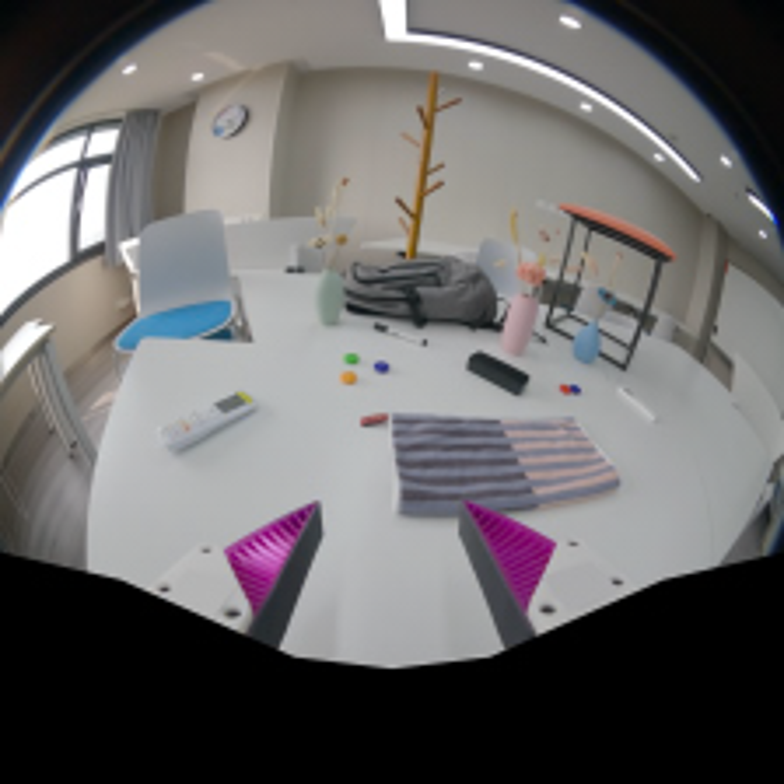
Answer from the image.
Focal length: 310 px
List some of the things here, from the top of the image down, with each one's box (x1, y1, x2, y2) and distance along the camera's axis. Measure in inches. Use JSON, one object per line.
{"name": "blue chair", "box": [116, 210, 238, 354], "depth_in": 36.4}
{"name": "blue chair", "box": [476, 238, 536, 301], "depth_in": 66.7}
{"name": "gray backpack", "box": [343, 256, 500, 329], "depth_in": 30.3}
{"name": "green vase", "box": [315, 270, 346, 326], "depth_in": 27.6}
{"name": "pink vase", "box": [500, 294, 539, 357], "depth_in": 27.2}
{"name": "blue vase", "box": [574, 318, 602, 364], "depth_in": 29.2}
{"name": "black case", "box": [466, 354, 528, 396], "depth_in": 23.3}
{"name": "white remote control", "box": [158, 392, 256, 452], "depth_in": 13.7}
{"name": "striped cloth", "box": [392, 413, 620, 518], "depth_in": 15.4}

